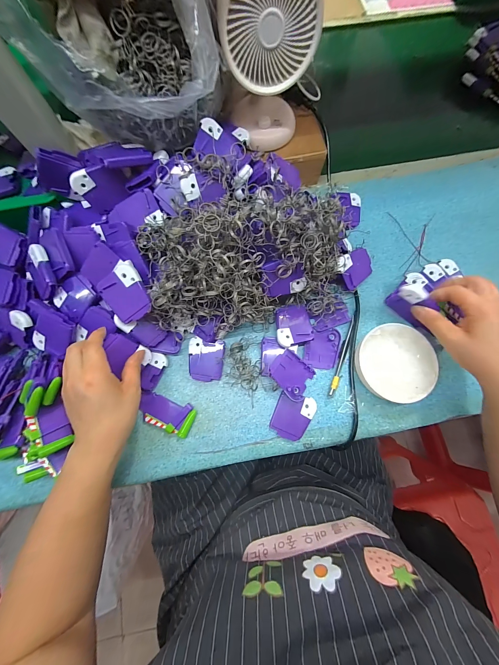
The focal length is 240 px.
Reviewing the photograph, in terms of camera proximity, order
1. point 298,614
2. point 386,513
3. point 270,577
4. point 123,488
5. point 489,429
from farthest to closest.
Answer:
1. point 123,488
2. point 386,513
3. point 489,429
4. point 270,577
5. point 298,614

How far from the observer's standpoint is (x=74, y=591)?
0.796 feet

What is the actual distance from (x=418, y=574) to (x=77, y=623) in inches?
13.59

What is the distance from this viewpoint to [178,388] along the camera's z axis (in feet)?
1.13

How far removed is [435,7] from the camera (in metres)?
0.54

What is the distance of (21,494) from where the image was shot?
31.0 centimetres

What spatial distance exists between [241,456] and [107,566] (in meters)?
0.54

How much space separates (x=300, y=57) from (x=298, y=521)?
0.56m

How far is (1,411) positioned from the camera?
0.999 feet

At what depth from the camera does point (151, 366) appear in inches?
13.25

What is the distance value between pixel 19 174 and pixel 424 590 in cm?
75.9

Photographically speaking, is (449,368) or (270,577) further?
(449,368)

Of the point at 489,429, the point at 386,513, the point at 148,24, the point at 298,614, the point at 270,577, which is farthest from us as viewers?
the point at 386,513

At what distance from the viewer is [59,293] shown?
317mm

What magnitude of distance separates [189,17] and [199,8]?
11 mm

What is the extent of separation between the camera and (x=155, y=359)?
0.34 m

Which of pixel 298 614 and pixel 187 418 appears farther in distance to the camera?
pixel 187 418

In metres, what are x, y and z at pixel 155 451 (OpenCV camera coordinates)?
(-0.128, 0.162, 0.325)

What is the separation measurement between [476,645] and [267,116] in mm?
582

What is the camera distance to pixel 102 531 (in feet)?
0.88

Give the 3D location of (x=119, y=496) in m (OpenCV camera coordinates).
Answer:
(-0.339, 0.430, 0.625)

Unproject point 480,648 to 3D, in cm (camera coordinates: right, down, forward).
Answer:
(15.7, 21.6, 16.3)
